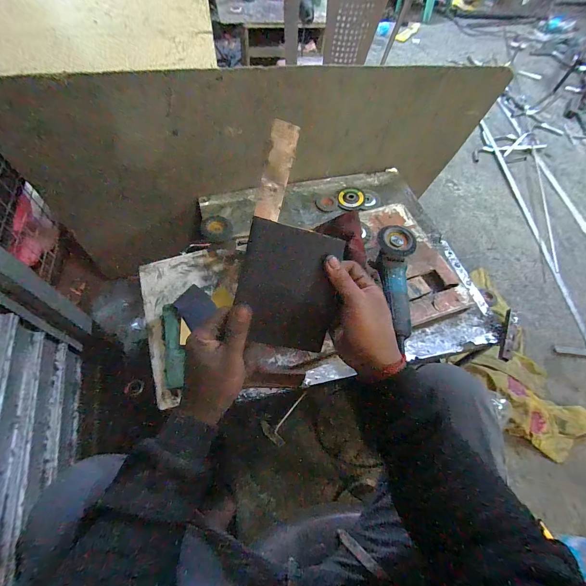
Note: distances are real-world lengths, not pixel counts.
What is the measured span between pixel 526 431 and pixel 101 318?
4.626 ft

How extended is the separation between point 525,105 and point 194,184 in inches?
89.70

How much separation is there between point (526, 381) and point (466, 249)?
22.35 inches

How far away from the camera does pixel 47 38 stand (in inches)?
20.42

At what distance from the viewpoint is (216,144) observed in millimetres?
726

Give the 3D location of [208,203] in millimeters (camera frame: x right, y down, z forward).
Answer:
(-240, -254, 840)

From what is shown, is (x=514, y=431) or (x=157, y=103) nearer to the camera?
(x=157, y=103)

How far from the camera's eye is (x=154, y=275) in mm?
709

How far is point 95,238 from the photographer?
944mm

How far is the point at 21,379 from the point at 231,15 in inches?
66.89

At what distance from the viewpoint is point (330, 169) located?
91.6cm

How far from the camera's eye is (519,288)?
121.0 centimetres

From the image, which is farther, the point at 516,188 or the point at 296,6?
the point at 516,188

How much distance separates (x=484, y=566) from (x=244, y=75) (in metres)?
0.833

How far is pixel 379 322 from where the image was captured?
318 mm

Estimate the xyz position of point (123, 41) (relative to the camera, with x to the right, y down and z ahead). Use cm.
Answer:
(-31.7, -46.9, 55.2)

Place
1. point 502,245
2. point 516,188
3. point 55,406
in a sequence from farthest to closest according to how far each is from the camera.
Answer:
point 516,188 → point 502,245 → point 55,406

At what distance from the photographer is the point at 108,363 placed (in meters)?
0.842

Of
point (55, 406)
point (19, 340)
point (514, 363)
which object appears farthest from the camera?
point (514, 363)

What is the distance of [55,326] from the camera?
0.679 meters

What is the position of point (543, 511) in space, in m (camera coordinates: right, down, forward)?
(0.709, 0.618, 0.838)

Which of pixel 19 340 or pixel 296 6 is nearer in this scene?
pixel 19 340

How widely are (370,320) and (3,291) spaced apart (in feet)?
2.095
